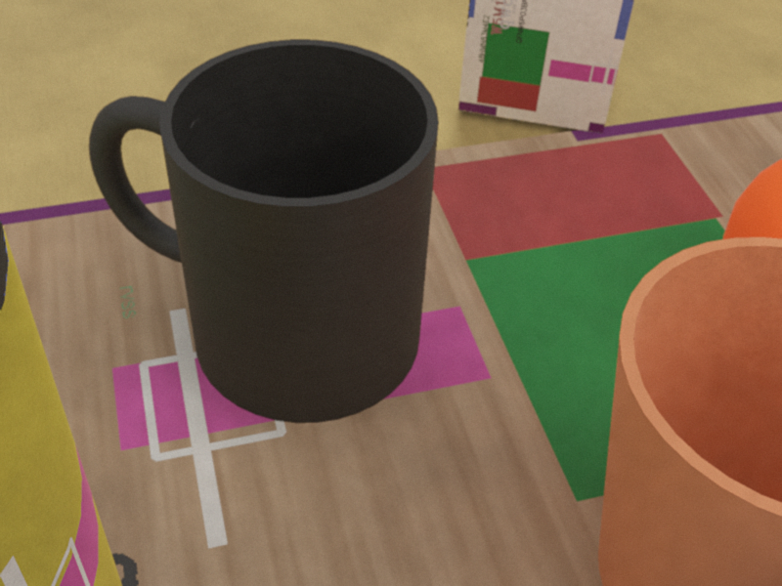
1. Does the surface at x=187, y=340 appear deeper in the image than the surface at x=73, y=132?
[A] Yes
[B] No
B
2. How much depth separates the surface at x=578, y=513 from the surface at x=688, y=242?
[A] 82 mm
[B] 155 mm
A
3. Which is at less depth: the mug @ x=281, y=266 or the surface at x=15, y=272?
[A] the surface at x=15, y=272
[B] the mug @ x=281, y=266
A
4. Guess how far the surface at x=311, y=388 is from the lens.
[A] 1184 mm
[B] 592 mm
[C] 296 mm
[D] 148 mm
C
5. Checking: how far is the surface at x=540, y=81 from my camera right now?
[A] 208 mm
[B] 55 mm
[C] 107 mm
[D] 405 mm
D
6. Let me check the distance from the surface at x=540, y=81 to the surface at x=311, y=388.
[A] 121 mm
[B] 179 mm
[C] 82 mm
B
